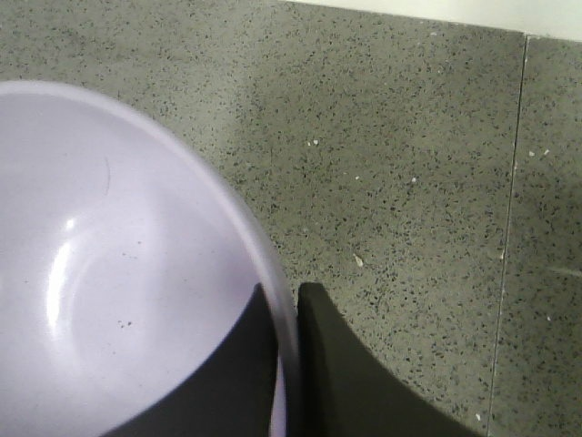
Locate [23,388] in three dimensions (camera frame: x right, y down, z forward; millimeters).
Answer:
(-89, 61, 149)

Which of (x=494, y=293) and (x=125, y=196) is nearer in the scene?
(x=125, y=196)

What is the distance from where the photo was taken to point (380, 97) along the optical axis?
0.34 meters

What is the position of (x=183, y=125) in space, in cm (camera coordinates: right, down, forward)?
(-8.4, -6.1, 34.9)

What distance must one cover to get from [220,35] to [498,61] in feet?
0.72

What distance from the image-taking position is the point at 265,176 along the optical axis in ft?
1.08

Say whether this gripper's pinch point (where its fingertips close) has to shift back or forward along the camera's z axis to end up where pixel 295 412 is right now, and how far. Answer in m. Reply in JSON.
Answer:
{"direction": "back", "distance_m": 0.025}

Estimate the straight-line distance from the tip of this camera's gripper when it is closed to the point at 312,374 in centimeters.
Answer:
3.8

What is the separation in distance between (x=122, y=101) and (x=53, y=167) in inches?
9.30

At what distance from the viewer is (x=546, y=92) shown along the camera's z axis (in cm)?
33.1

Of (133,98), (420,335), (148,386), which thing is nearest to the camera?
(148,386)

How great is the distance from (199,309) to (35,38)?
1.190 feet

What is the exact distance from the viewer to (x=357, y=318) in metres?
0.29

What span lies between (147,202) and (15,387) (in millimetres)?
75

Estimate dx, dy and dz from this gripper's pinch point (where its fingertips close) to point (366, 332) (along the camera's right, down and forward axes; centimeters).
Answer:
(4.8, 5.3, 17.0)

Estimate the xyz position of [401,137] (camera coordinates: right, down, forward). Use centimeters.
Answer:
(8.0, -4.8, 32.9)

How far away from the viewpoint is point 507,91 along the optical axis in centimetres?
33.3

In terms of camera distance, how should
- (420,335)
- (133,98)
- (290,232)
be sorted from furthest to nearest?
(133,98)
(290,232)
(420,335)

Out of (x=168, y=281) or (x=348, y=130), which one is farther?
(x=348, y=130)

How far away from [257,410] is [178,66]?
346 millimetres

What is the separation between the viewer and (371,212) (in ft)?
1.03

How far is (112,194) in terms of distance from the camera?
0.15 metres

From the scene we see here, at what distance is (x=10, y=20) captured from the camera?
15.99 inches

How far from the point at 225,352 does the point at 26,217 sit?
0.11 meters

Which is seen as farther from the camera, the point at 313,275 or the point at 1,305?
the point at 313,275

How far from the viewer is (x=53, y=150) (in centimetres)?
14.0

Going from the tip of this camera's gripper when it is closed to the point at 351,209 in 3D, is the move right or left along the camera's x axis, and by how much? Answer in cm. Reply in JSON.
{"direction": "right", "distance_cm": 4.2}
